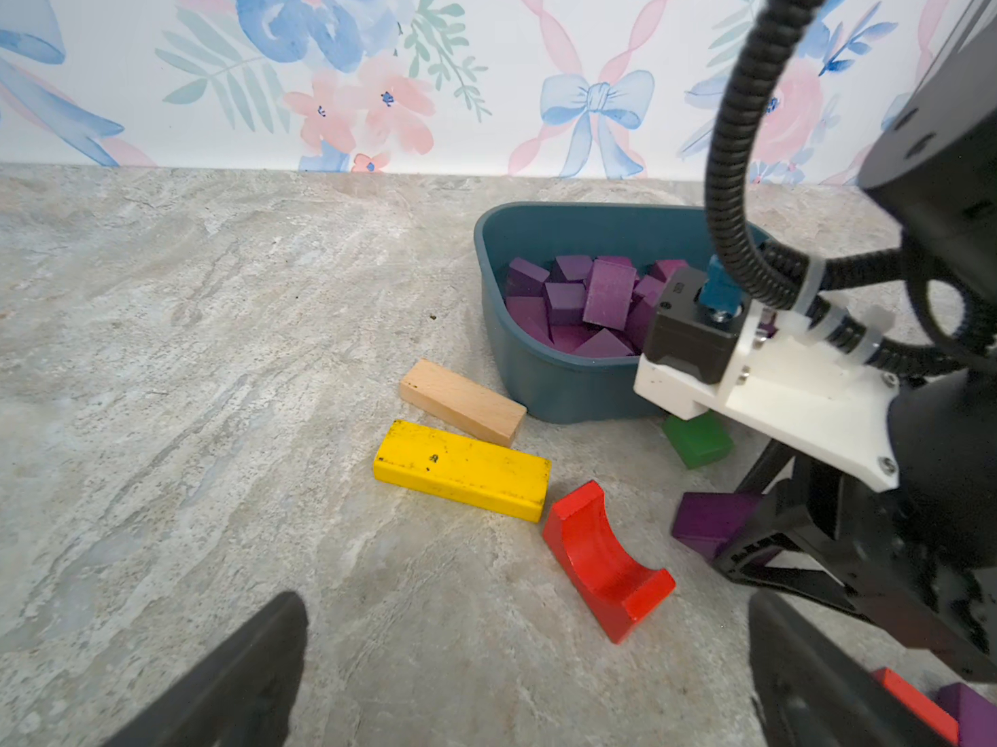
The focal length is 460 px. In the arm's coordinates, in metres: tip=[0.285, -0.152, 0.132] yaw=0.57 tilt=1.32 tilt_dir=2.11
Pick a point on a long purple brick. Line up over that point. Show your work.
Long purple brick: at (613, 278)
Where the gripper would land: (483, 741)
Error right in the picture: about 0.066 m
Error up in the picture: about 0.223 m
Picture right, in the arm's axes = (cos(yaw), sin(yaw)) = (cos(0.57), sin(0.57)) = (0.842, 0.540)
Picture up, in the arm's axes = (-sin(yaw), cos(yaw)) = (-0.540, 0.842)
Move = error right * picture right + error up * picture up = 0.066 * (0.842, 0.540) + 0.223 * (-0.540, 0.842) = (-0.065, 0.223) m
Target = tip + move = (0.285, -0.152) + (-0.065, 0.223) = (0.220, 0.071) m
Length of the move = sqrt((-0.065)^2 + 0.223^2) = 0.232 m
Lined up already (within 0.02 m)? 0.232 >= 0.02, so no
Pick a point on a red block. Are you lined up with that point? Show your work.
Red block: at (622, 589)
Where the gripper would land: (483, 741)
Error right in the picture: about 0.056 m
Error up in the picture: about 0.047 m
Picture right, in the arm's axes = (cos(yaw), sin(yaw)) = (cos(0.57), sin(0.57)) = (0.842, 0.540)
Picture up, in the arm's axes = (-sin(yaw), cos(yaw)) = (-0.540, 0.842)
Move = error right * picture right + error up * picture up = 0.056 * (0.842, 0.540) + 0.047 * (-0.540, 0.842) = (0.022, 0.070) m
Target = tip + move = (0.285, -0.152) + (0.022, 0.070) = (0.307, -0.082) m
Length of the move = sqrt(0.022^2 + 0.070^2) = 0.073 m
Lined up (within 0.02 m)? 0.073 >= 0.02, so no
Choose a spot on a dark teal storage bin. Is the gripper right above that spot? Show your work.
Dark teal storage bin: at (567, 388)
Where the gripper would land: (483, 741)
Error right in the picture: about 0.032 m
Error up in the picture: about 0.135 m
Picture right, in the arm's axes = (cos(yaw), sin(yaw)) = (cos(0.57), sin(0.57)) = (0.842, 0.540)
Picture up, in the arm's axes = (-sin(yaw), cos(yaw)) = (-0.540, 0.842)
Move = error right * picture right + error up * picture up = 0.032 * (0.842, 0.540) + 0.135 * (-0.540, 0.842) = (-0.046, 0.131) m
Target = tip + move = (0.285, -0.152) + (-0.046, 0.131) = (0.239, -0.021) m
Length of the move = sqrt((-0.046)^2 + 0.131^2) = 0.139 m
Lined up (within 0.02 m)? 0.139 >= 0.02, so no
